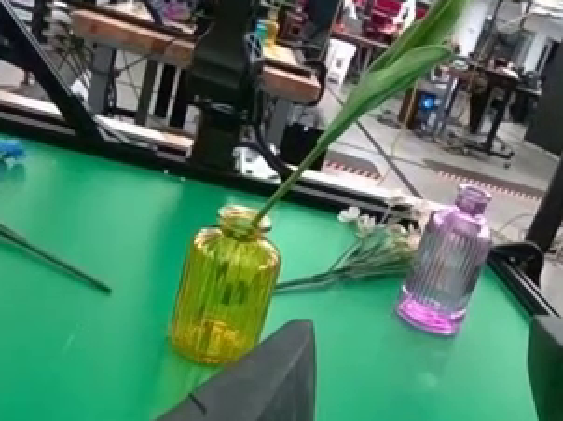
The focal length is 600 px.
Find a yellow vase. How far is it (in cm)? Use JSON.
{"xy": [232, 263], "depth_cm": 36.9}
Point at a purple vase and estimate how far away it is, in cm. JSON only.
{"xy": [455, 241], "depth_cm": 51.9}
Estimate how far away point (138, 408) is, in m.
0.33
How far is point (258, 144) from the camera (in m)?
0.75
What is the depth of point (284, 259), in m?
0.60
